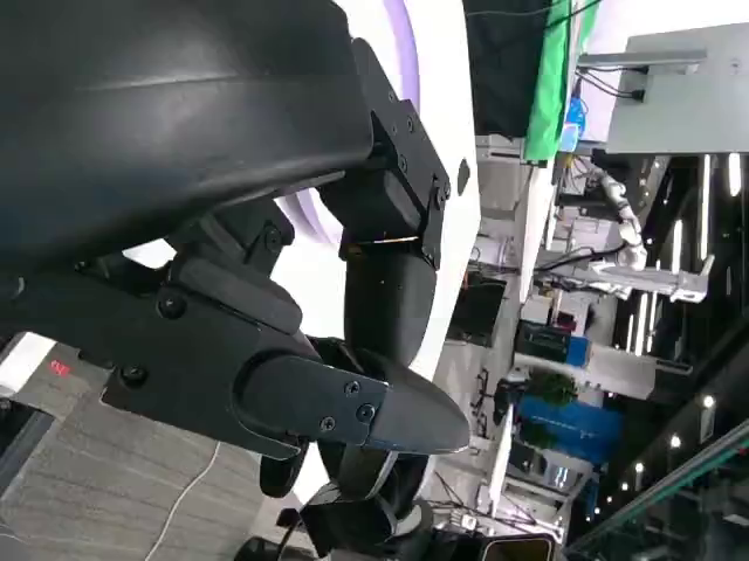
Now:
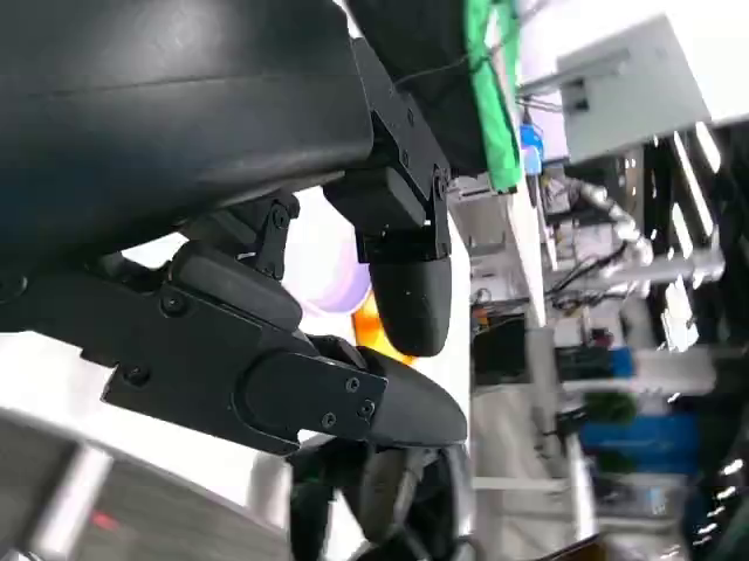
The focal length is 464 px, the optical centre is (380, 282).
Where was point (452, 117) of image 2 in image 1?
[510, 70]
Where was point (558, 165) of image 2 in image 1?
[589, 146]
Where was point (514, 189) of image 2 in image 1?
[543, 164]
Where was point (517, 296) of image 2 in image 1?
[505, 264]
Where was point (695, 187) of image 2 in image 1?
[706, 209]
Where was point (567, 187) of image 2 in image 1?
[588, 172]
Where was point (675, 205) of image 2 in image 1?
[679, 221]
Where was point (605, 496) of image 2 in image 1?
[520, 463]
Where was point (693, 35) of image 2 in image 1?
out of view
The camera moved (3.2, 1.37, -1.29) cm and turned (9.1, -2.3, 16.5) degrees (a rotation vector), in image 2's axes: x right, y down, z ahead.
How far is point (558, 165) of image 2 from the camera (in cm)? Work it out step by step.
In image 1: (589, 146)
Lens distortion: small
Corrected for the turn = (589, 146) rotated by (-9.1, 2.3, -16.5) degrees = (566, 166)
Disparity in x = 566 - 558 = 8 px, too small to triangulate
Depth ≈ 244.8 cm
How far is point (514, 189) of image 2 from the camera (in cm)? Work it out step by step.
In image 1: (543, 164)
Lens distortion: small
Corrected for the turn = (543, 164) rotated by (-9.1, 2.3, -16.5) degrees = (529, 195)
Disparity in x = 529 - 514 = 15 px
Pixels from centre = 529 - 380 = 149 px
Depth = (focal length · move right - pixels from centre · move ahead) / disparity = (464 · 3.2 - 149 · (-1.29)) / 15 = (1484.8 - (-192.21)) / 15 = 1677.01 / 15 = 111.8 cm
